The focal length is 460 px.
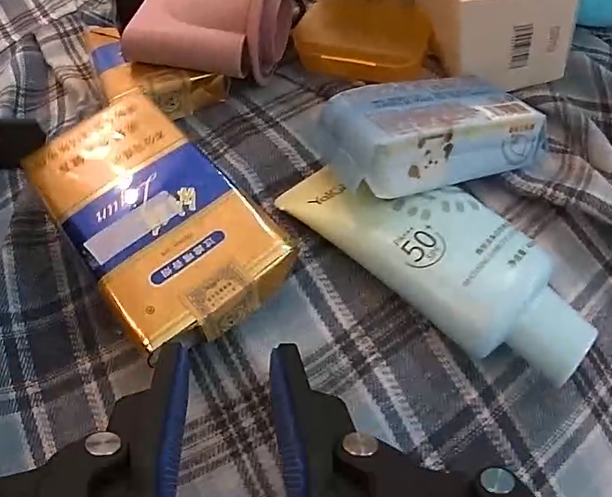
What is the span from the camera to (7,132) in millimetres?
124

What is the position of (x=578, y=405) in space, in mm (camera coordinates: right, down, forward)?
(88, 48, 121)

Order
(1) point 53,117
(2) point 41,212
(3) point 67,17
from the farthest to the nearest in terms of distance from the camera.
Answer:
(3) point 67,17 → (1) point 53,117 → (2) point 41,212

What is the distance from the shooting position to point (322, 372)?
0.132m

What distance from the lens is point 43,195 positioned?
5.18 inches

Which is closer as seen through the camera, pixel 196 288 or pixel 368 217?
pixel 196 288

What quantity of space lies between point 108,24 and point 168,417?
19.6 centimetres

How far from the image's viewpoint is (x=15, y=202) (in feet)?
0.561

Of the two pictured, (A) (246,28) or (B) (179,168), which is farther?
(A) (246,28)

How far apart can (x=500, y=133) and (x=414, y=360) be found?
3.13 inches

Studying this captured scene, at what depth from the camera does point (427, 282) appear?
5.12 inches

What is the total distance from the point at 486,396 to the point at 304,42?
16.1 centimetres

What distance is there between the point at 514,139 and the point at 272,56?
4.07 inches

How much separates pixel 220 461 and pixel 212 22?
0.160 metres

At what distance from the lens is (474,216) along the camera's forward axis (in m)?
0.139

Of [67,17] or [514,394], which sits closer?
[514,394]

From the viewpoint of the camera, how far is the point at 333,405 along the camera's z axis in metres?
0.095

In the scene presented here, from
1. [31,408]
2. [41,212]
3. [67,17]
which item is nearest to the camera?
[31,408]

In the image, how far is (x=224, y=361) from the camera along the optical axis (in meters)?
0.134

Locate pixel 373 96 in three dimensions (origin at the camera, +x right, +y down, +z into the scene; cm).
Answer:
(2.5, -5.2, 15.3)

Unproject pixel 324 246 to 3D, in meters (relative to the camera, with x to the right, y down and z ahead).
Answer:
(0.006, -0.001, 0.154)

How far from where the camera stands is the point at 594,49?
0.686 feet

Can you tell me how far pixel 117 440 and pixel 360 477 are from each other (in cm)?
4.4
